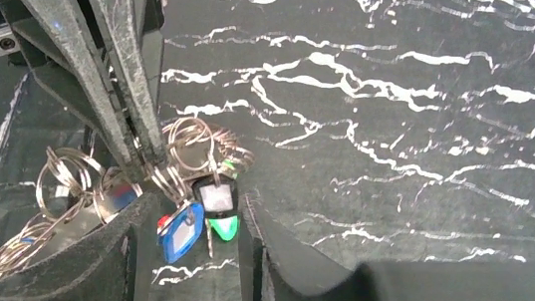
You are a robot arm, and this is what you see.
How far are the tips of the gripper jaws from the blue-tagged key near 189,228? 1.0 cm away.
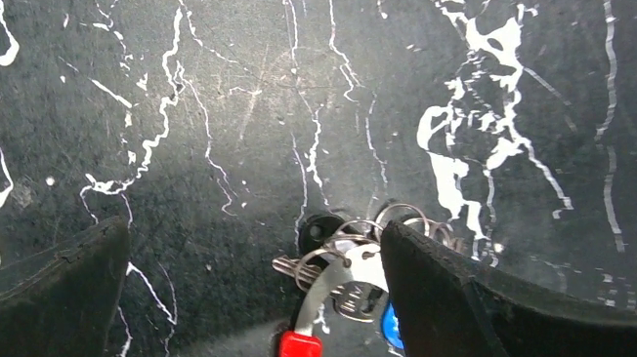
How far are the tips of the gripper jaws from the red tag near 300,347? 6.2 cm away.
